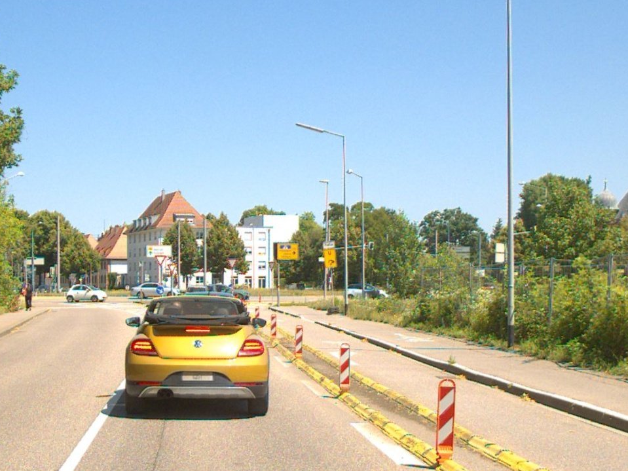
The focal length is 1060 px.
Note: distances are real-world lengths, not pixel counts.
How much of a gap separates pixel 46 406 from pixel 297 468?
5.93 m

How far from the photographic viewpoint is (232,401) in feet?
39.6

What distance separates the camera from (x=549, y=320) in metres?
24.4

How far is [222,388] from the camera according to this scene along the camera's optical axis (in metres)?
11.8

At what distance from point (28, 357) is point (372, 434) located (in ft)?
47.5

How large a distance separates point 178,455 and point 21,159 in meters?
15.4

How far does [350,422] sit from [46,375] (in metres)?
8.52

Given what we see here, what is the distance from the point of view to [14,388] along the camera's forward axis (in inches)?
658

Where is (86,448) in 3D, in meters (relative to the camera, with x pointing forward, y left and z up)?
(10.29, 2.25, -2.02)

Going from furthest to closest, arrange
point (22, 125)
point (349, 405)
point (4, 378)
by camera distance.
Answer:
point (22, 125), point (4, 378), point (349, 405)

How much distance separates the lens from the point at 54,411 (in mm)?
13659

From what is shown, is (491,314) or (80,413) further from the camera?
(491,314)

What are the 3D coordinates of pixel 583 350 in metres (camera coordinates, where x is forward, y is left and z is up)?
(20.88, -5.19, -2.12)

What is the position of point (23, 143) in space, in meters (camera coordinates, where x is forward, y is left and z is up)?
(22.66, 6.32, 1.90)

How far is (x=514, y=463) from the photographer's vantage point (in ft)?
32.1

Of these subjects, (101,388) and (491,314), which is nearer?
(101,388)

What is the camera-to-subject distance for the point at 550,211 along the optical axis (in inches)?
1690

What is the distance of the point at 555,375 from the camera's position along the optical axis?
735 inches

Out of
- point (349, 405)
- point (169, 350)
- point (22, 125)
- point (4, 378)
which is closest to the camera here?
point (169, 350)

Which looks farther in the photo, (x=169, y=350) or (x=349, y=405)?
(x=349, y=405)

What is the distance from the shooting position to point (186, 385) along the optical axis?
11.9 m

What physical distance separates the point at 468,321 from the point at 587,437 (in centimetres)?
1954

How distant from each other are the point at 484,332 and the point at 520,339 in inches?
104
